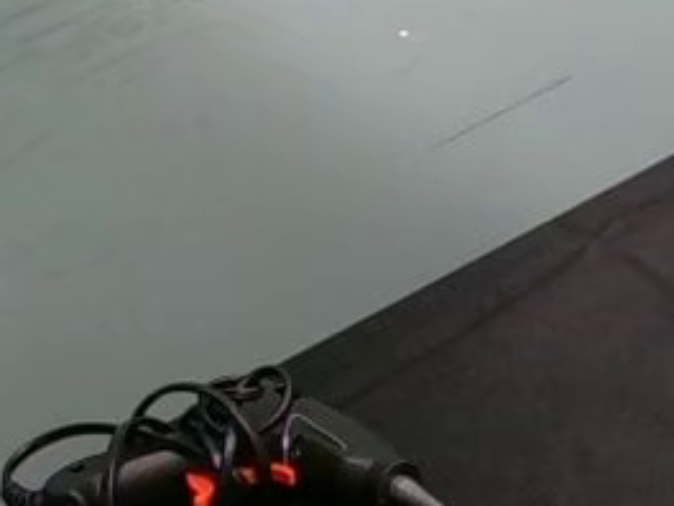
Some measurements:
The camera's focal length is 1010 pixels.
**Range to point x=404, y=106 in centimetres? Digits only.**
73.1

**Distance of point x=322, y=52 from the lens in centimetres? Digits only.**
70.2

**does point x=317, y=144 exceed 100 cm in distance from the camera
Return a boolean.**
false

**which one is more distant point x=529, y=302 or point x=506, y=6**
point x=506, y=6

